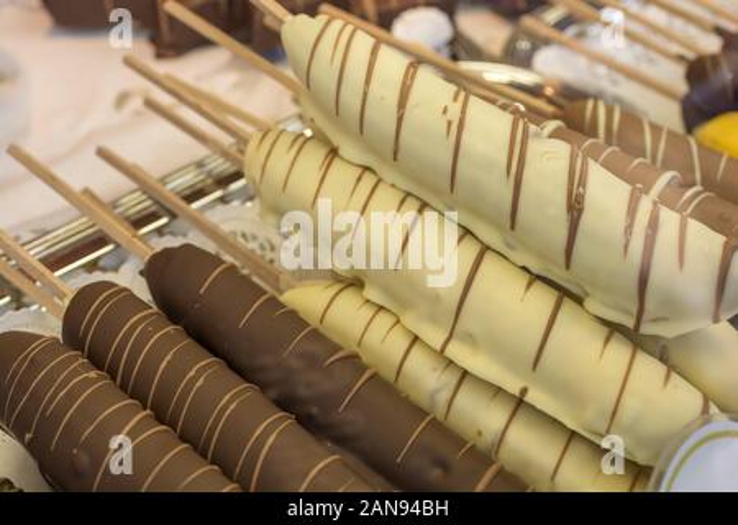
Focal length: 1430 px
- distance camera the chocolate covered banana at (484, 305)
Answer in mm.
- Maybe 396 mm.
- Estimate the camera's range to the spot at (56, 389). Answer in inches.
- About 15.8 in from the camera.
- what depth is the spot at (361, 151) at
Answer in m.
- 0.423 m or so.
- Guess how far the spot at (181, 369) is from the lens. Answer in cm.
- Approximately 40.5 cm.
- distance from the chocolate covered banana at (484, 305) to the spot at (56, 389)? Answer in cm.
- roughly 12.3 cm
